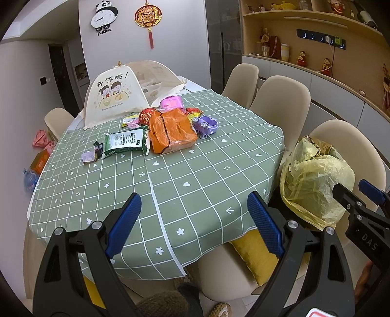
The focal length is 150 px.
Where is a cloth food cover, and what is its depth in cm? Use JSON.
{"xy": [110, 97], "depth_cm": 59.9}
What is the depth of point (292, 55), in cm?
91.2
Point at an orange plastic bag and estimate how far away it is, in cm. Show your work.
Location: (170, 132)
Opposite edges: (148, 134), (191, 126)
Span in the image = √((191 − 148)² + (134 − 126)²) = 44 px
Physical span ≈ 12.3 cm
Depth = focal length × physical span / span in the image = 150 × 12.3 / 44 = 41.9 cm
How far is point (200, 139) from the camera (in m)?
0.44
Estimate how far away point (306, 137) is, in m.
0.33
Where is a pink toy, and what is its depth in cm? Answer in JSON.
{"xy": [172, 102], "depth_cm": 47.7}
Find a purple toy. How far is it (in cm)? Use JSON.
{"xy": [206, 124], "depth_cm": 40.8}
